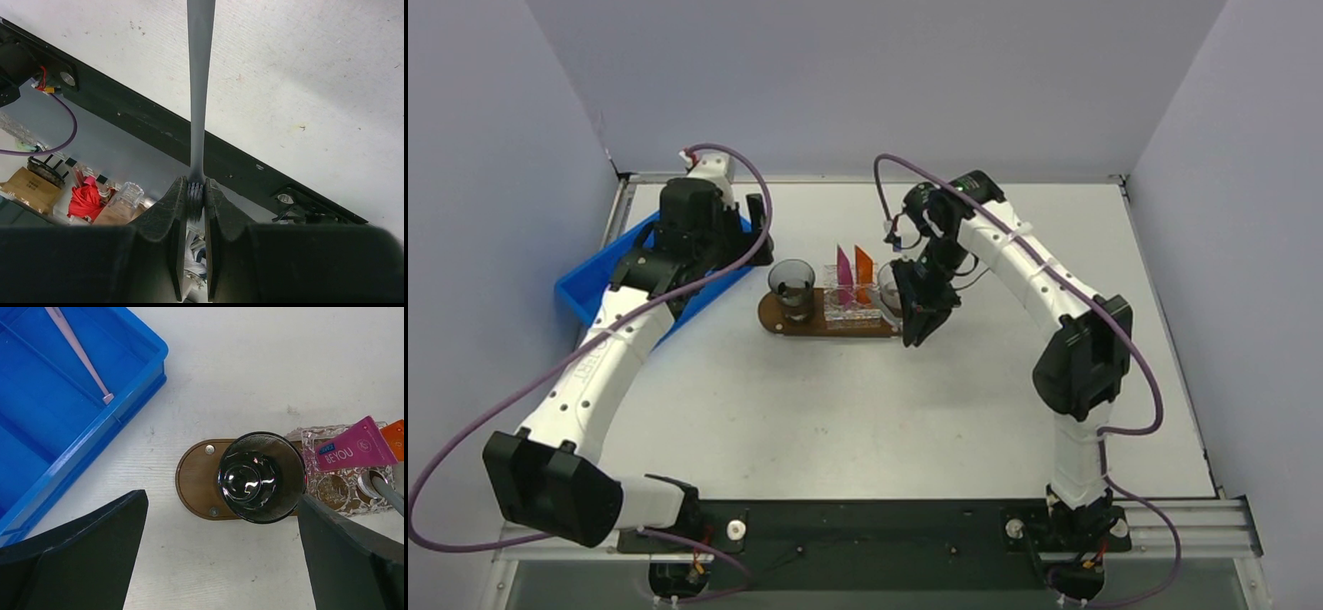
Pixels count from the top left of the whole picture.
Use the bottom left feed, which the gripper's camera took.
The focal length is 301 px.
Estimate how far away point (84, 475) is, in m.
0.37
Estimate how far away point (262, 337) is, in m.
0.43
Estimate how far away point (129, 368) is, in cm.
38.4
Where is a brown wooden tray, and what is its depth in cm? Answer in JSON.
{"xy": [193, 485], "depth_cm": 36.3}
